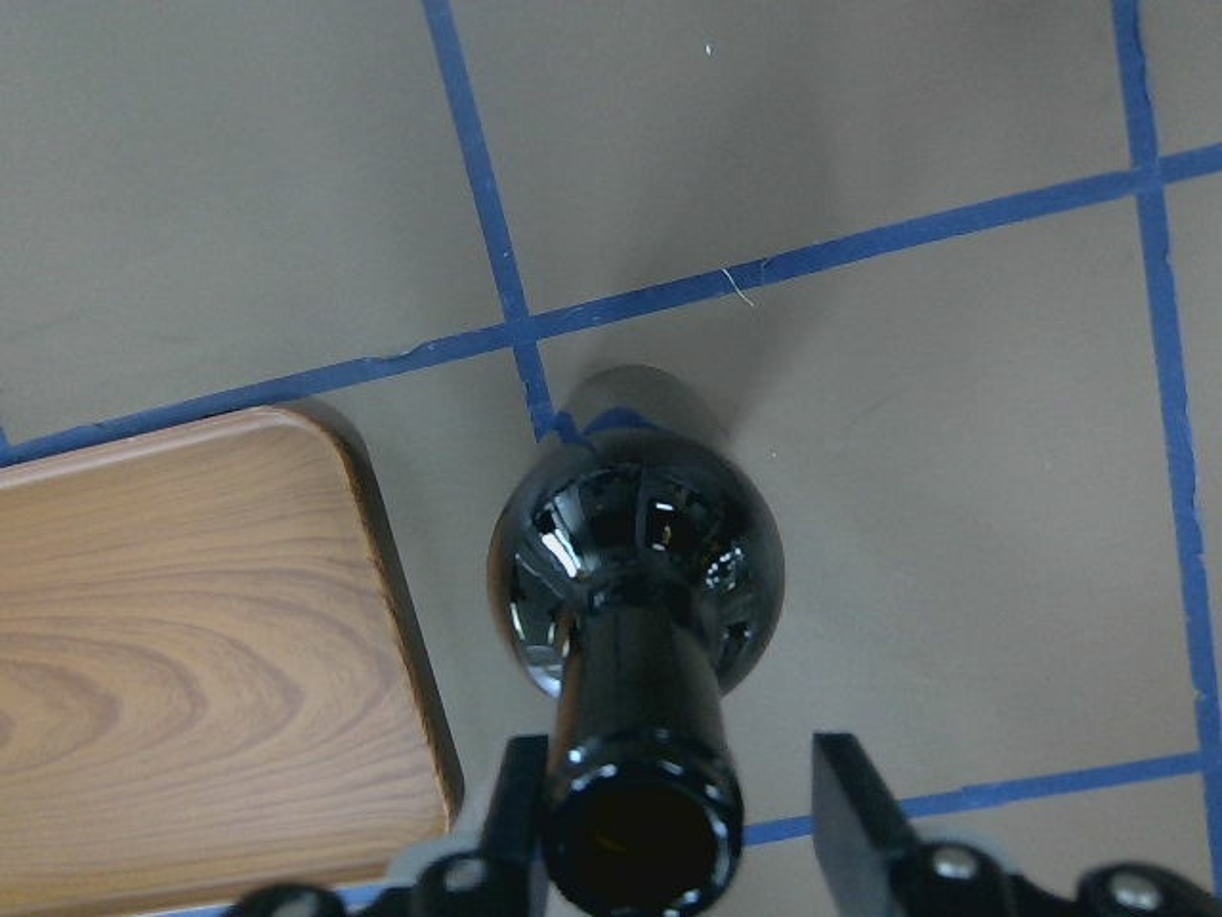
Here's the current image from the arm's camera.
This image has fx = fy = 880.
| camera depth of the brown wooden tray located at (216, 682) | 402 millimetres |
